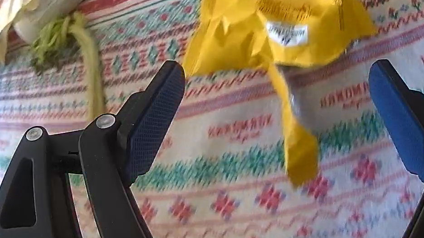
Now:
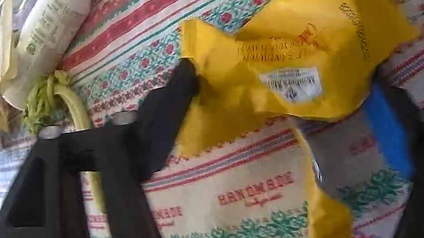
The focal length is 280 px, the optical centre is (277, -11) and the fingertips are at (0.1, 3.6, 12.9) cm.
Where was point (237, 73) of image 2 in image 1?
[249, 21]
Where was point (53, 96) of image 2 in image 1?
[66, 34]
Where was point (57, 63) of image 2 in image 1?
[75, 7]
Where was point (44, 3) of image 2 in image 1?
out of view
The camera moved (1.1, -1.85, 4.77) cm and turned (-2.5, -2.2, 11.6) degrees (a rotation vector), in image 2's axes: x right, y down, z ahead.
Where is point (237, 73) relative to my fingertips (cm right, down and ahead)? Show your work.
Same point in image 1: (249, 21)
Lens distortion: small
With the camera's turn undone = (249, 21) rotated by (2.5, 2.2, -11.6) degrees = (266, 13)
Shift in y = 13 - 73 = -60 px
Pixels from centre = 13 - (-11) = 24 px
Depth = (focal length · move down - pixels from centre · move ahead) / shift = (280 · (-1.85) - 24 · 4.77) / (-60) = (-518 - 114.48) / (-60) = -632.48 / (-60) = 10.5 cm
Right of the camera ≈ -1.6 cm
Down from the camera ≈ 3.3 cm
Offset = (right, down, depth) - fingertips = (-1.6, 3.3, 10.5) - (0.1, 3.6, 12.9) = (-1.7, -0.3, -2.4) cm
Would the fingertips close on that exact spot? yes
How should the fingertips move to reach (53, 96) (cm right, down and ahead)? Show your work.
Same point in image 1: (66, 34)
Lens distortion: too large to triangulate
Estimated depth ≈ 16.1 cm
Right of the camera ≈ -18.4 cm
Down from the camera ≈ 8.8 cm
Offset = (right, down, depth) - fingertips = (-18.4, 8.8, 16.1) - (0.1, 3.6, 12.9) = (-18.5, 5.2, 3.2) cm
Would the fingertips close on that exact spot? no
